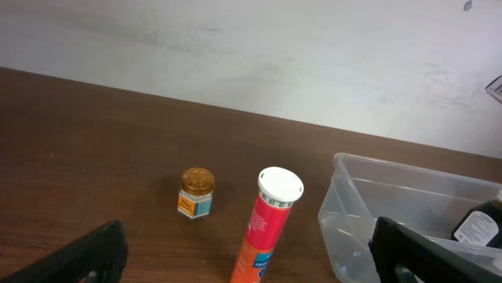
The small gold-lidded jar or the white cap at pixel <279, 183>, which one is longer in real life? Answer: The small gold-lidded jar
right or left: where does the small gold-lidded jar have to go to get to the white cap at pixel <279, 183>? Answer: Right
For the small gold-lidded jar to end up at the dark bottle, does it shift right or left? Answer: Right
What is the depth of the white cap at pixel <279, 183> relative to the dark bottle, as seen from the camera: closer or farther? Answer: Closer
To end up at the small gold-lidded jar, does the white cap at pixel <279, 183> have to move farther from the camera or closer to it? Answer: Farther
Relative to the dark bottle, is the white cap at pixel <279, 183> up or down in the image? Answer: Up
